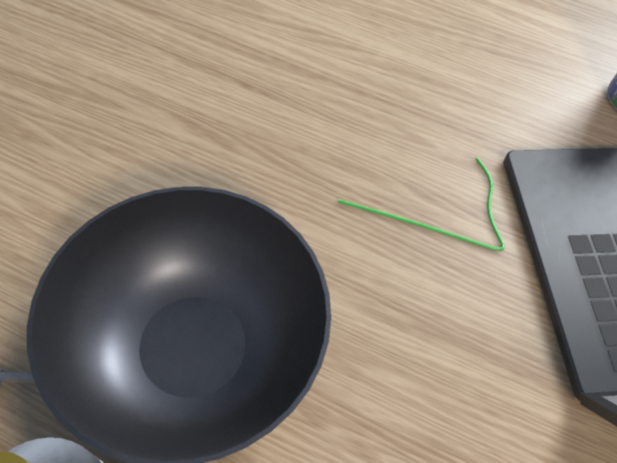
Need depth of the hex key at pixel [8, 378] from the camera. ~15.8 in
40 in: is the bowl at pixel [178, 326] farther than that from the camera? no
What's the 3D distance the hex key at pixel [8, 378] to the point at [87, 381]? ~2.4 in
For my depth test, please say which of the point at [64, 445] and the point at [97, 399] is the farther object. the point at [97, 399]
If I'm looking through this camera, how far away is the point at [267, 354]? ~16.5 in
between the point at [250, 200] and the point at [568, 177] which is further from camera the point at [568, 177]
I'm checking: the point at [141, 353] further than 9 in from the camera? yes
Distance from the point at [250, 200] to the bowl at pixel [178, 326]? ~4.1 in
